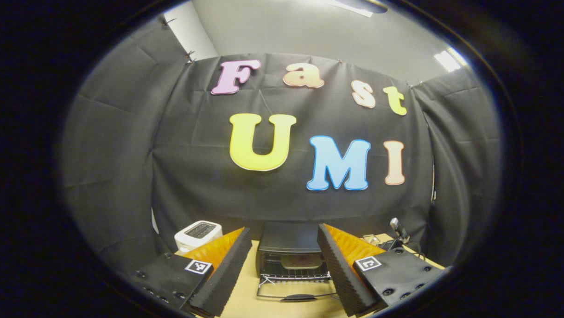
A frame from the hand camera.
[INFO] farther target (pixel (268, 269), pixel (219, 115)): pixel (219, 115)
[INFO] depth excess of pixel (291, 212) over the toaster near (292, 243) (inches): 11.5
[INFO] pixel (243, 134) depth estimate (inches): 30.4
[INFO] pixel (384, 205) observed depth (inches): 28.6
